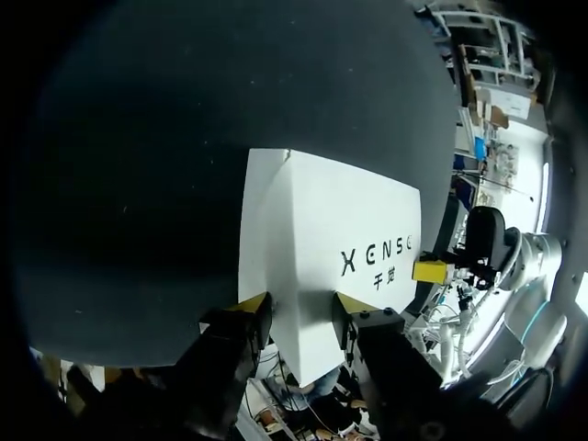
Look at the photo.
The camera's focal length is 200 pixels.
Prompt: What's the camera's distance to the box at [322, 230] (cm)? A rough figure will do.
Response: 11cm

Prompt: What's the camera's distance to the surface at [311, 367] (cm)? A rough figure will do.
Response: 11cm

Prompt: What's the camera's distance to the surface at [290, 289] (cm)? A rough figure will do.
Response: 10cm

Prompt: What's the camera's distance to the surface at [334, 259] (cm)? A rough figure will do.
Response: 12cm

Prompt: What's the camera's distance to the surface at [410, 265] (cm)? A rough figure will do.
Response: 20cm

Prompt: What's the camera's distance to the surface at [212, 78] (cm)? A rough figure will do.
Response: 9cm

